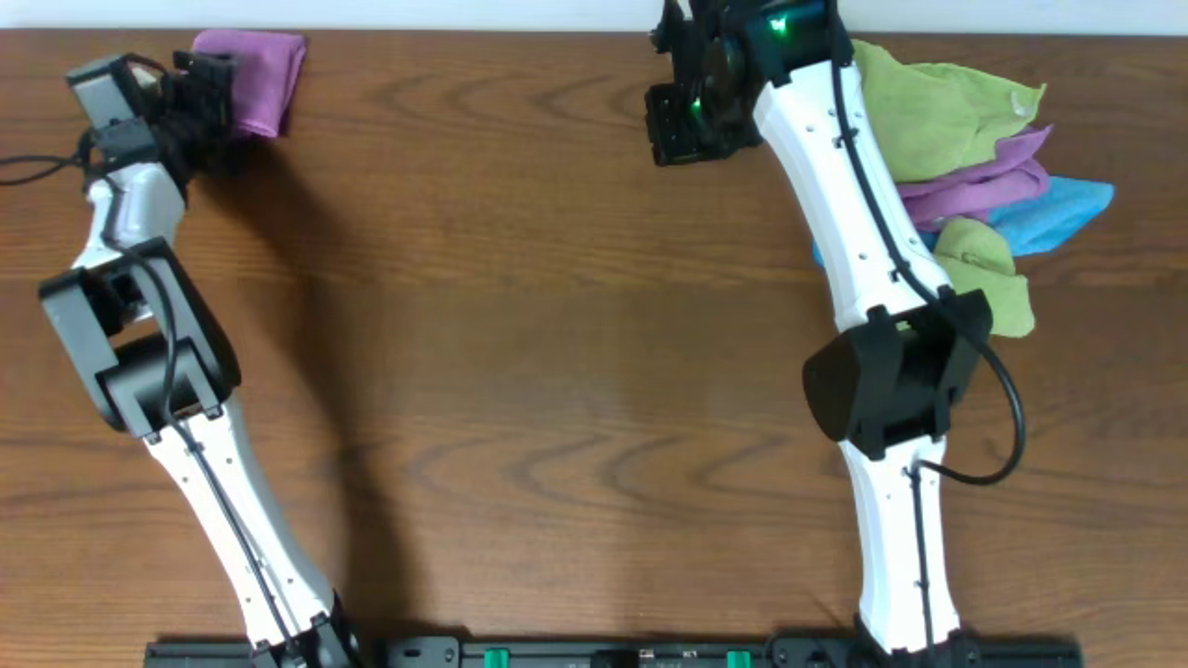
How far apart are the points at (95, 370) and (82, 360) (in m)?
0.011
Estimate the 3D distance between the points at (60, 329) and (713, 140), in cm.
52.4
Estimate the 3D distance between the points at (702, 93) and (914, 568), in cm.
40.8
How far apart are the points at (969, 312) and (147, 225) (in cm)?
61.5
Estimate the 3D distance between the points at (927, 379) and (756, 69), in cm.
24.1
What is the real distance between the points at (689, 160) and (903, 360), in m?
0.309
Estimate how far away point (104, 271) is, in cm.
62.0
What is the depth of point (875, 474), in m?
0.602
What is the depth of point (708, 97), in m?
0.684
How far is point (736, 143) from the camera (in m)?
0.759
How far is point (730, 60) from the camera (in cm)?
58.2
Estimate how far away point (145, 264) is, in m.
0.607
